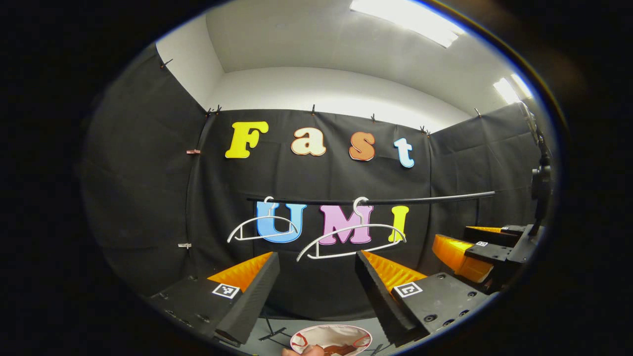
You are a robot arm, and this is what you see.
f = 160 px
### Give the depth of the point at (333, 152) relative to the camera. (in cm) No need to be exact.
108 cm

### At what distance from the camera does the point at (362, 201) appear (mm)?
451 mm

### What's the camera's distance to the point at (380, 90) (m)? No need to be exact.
1.67 m

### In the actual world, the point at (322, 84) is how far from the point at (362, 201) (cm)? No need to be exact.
187 cm

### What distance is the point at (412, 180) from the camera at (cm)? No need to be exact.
109 cm

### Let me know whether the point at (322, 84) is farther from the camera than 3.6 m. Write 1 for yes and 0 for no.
0

